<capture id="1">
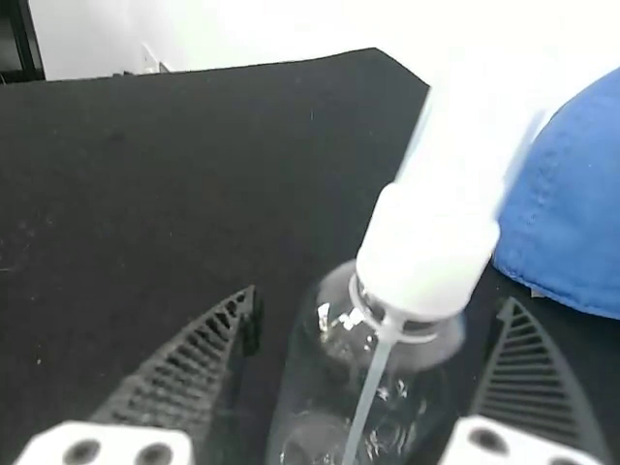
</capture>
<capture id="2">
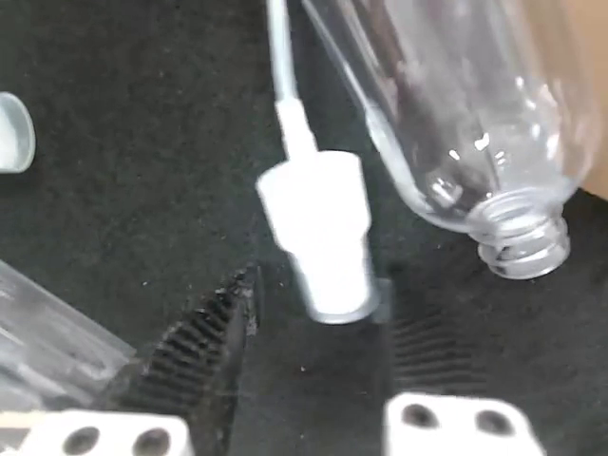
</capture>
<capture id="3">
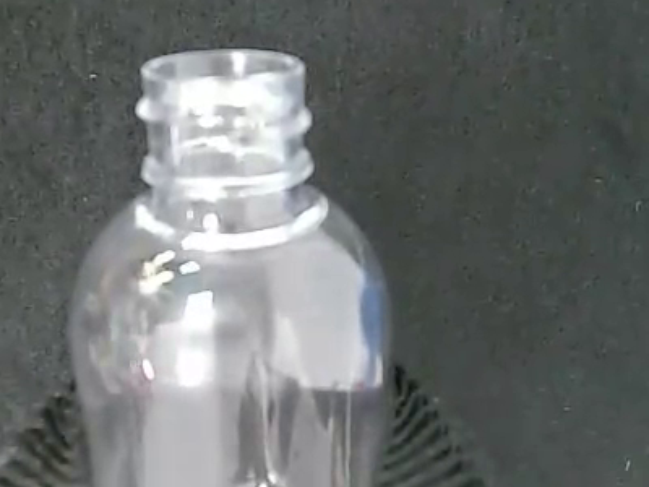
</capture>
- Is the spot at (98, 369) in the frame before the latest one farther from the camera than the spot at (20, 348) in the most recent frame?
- nope
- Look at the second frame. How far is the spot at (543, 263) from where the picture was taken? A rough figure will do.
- 9 centimeters
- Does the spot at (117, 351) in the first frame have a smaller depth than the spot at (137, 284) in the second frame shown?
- nope
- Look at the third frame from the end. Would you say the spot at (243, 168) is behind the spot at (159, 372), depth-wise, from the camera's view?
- yep
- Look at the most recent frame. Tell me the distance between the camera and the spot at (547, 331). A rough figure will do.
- 22 centimeters
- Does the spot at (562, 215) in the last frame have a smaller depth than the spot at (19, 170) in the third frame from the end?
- yep
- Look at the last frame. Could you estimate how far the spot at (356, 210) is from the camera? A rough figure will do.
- 20 centimeters
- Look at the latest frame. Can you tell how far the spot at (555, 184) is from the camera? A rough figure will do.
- 21 centimeters
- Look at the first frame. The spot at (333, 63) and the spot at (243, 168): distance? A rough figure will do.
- 24 centimeters
